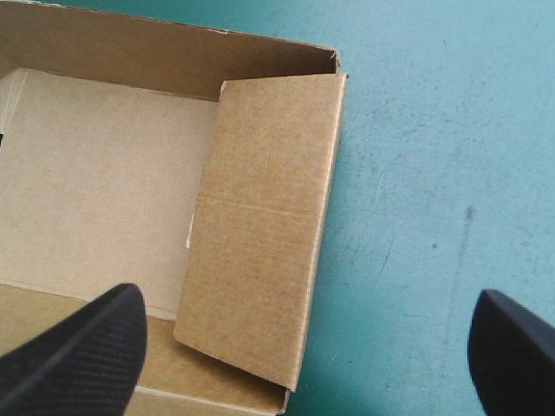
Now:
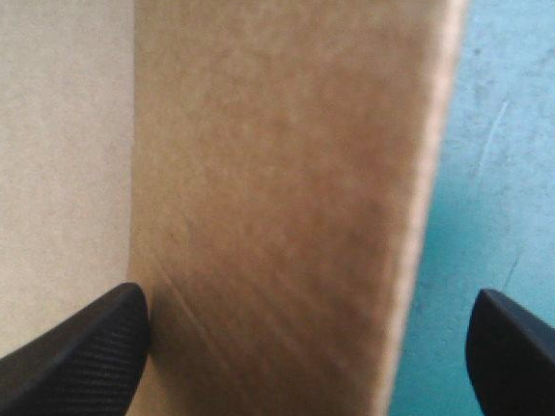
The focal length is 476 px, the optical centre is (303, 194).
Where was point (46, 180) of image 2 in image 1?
[186, 200]
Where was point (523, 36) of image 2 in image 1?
[388, 150]
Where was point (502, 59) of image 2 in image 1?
[381, 157]
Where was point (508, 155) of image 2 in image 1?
[386, 194]
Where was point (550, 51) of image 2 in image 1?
[398, 155]
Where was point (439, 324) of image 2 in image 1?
[361, 270]
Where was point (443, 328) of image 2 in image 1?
[363, 271]
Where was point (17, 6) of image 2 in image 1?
[189, 130]
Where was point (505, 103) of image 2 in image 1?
[383, 174]
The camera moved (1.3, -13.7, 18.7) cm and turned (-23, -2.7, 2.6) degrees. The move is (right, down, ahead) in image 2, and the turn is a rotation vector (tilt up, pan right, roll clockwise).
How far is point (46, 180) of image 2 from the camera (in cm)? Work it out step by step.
In image 1: (186, 200)
Lens distortion: small
Corrected for the turn = (186, 200) rotated by (23, 2.7, -2.6) degrees = (198, 6)
Parallax in y = 6 − 180 = -174 px
Pixels from centre = 6 − 194 = -188 px
Depth = (focal length × move down − pixels from centre × move ahead) / parallax = (476 × (-13.7) − (-188) × 18.7) / (-174) = (-6521.2 − (-3515.6)) / (-174) = -3005.6 / (-174) = 17.3 cm
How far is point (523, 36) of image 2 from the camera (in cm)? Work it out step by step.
In image 1: (388, 150)
Lens distortion: small
Corrected for the turn = (388, 150) rotated by (23, 2.7, -2.6) degrees = (417, -69)
Parallax in x = 417 − 523 = -106 px
Pixels from centre = 417 − 303 = 114 px
Depth = (focal length × move right − pixels from centre × move ahead) / parallax = (476 × 1.3 − 114 × 18.7) / (-106) = (618.8 − 2131.8) / (-106) = -1513 / (-106) = 14.3 cm
